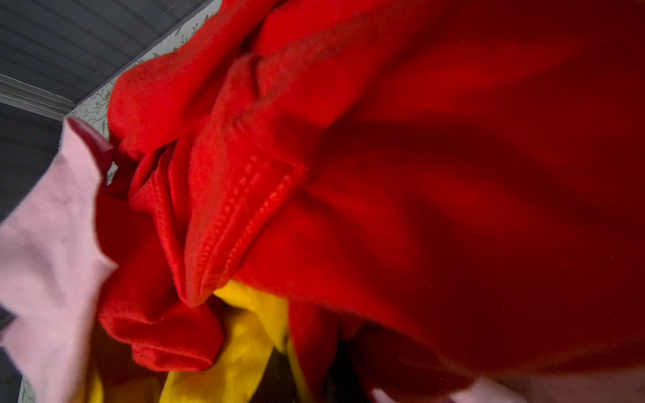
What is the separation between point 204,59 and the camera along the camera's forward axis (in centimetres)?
9.8

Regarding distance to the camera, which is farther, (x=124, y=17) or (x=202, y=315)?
(x=124, y=17)

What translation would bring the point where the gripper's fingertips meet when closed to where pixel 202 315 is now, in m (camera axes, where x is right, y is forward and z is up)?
(-0.055, 0.023, -0.007)

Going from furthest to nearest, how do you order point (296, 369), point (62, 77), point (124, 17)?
1. point (62, 77)
2. point (124, 17)
3. point (296, 369)

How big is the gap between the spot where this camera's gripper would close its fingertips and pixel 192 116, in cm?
10.1

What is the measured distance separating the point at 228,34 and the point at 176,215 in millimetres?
77

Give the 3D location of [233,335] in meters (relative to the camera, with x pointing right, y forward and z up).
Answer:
(-0.038, 0.113, -0.065)

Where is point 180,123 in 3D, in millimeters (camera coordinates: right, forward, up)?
(-60, 105, 31)

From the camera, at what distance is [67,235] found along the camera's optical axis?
0.341 feet

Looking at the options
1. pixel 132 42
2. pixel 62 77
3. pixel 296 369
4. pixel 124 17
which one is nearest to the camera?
pixel 296 369

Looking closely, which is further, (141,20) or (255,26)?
(141,20)

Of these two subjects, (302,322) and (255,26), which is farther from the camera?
(255,26)

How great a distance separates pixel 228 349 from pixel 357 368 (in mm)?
77

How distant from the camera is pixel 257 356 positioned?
10.2cm

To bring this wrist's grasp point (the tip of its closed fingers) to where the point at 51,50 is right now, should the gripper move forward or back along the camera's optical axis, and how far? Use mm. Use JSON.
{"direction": "forward", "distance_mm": 370}

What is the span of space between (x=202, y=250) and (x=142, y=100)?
0.254 ft

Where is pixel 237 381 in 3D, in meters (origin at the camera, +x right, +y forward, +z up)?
(-0.034, 0.104, -0.080)

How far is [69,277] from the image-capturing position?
10.3cm

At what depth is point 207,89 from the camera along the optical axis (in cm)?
10.3

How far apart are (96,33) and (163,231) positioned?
0.57 m

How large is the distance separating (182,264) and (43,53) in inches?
27.35

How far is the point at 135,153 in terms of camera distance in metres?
0.11

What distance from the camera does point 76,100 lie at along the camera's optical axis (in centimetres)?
62.4

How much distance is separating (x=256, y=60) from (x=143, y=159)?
8.1 cm

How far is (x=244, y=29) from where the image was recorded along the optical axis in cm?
9.9

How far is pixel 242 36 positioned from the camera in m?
0.10
